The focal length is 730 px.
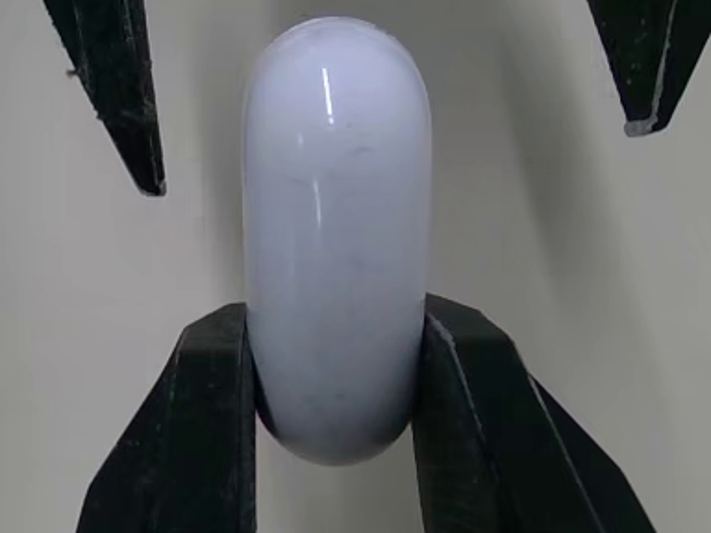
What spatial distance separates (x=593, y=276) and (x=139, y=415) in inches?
5.88

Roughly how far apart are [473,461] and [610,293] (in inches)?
5.36

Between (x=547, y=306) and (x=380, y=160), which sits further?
(x=547, y=306)

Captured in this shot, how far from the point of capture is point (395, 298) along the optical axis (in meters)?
0.079

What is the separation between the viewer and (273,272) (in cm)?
7.7

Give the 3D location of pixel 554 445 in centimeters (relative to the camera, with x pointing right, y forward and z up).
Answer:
(1.8, 6.9, -1.6)

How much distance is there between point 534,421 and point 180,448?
0.033 metres

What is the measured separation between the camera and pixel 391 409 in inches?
3.26

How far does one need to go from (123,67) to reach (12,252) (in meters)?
0.119

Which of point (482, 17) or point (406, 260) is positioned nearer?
point (406, 260)

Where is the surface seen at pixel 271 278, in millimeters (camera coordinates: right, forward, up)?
(-9, 78, -1)

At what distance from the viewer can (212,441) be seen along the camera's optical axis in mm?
66

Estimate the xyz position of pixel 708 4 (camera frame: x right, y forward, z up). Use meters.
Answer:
(0.047, 0.101, 0.035)

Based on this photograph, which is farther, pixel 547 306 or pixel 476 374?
pixel 547 306

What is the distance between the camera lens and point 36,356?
17.6cm

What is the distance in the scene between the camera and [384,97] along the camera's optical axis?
0.076 m

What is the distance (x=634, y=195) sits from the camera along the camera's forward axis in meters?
0.201

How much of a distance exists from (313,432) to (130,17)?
0.178 feet

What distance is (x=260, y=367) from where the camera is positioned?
0.265 feet

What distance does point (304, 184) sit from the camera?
0.245 ft
